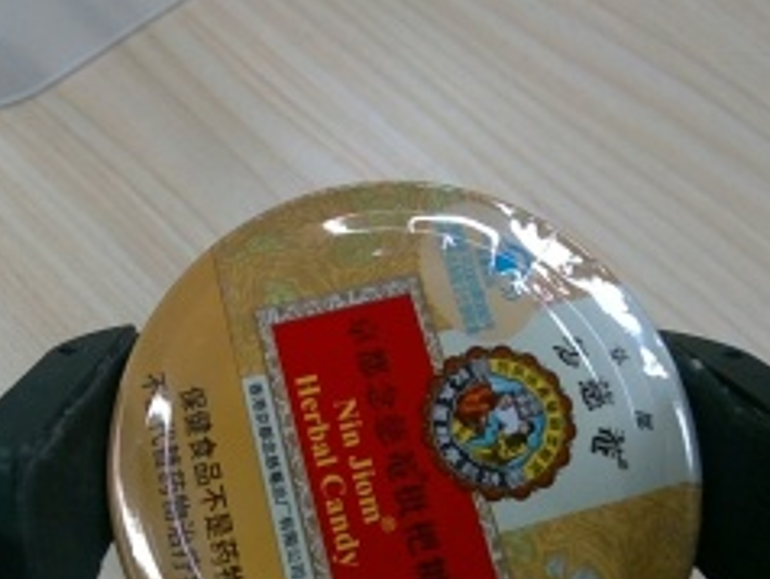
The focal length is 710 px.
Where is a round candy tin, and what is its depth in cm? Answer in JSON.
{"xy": [402, 451], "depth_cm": 7.5}
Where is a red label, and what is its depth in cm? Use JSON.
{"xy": [402, 538], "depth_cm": 7.2}
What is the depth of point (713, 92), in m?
0.20
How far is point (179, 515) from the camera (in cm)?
7.2
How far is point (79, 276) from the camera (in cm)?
17.3
